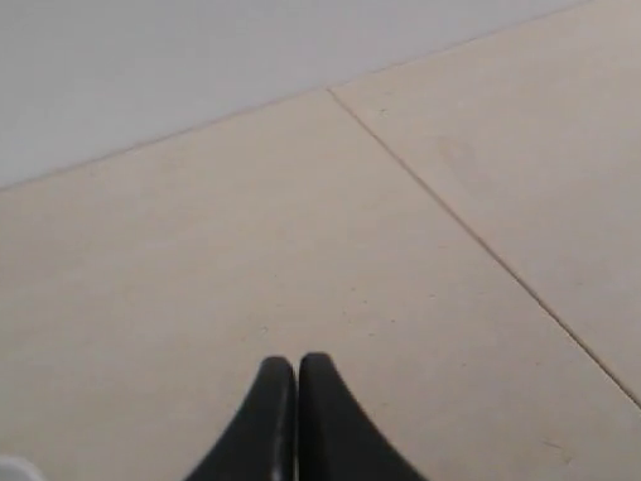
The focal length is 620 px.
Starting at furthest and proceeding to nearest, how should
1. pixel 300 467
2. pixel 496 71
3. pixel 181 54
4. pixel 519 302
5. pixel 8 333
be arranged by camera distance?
pixel 496 71 → pixel 181 54 → pixel 519 302 → pixel 8 333 → pixel 300 467

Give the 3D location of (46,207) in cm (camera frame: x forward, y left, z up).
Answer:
(51.8, 23.1, 2.8)

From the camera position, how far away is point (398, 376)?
425 mm

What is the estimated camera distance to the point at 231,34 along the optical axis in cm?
54.0

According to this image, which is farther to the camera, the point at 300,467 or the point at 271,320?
the point at 271,320

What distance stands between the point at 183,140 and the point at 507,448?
0.38 m

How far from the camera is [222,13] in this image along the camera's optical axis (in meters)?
0.52

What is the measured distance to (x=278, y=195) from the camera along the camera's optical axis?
540 mm

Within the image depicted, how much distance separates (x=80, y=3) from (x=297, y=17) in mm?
190

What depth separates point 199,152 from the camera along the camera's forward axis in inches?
22.64

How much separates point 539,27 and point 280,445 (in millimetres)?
773

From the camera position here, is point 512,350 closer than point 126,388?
No

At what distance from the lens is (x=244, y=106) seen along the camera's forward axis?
60.5 centimetres

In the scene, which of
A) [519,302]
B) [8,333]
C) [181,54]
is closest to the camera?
[8,333]

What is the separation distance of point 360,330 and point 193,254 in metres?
0.15

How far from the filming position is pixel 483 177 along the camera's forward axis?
56.8cm

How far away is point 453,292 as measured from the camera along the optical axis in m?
0.48

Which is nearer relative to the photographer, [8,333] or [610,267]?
[8,333]

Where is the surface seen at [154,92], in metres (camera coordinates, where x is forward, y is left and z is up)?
(0.545, 0.147, 0.131)

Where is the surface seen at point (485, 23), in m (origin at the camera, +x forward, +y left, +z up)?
(0.691, -0.180, 0.238)

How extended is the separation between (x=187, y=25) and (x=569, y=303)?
0.37m

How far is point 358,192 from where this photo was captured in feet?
1.79

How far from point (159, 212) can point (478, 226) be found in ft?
0.88
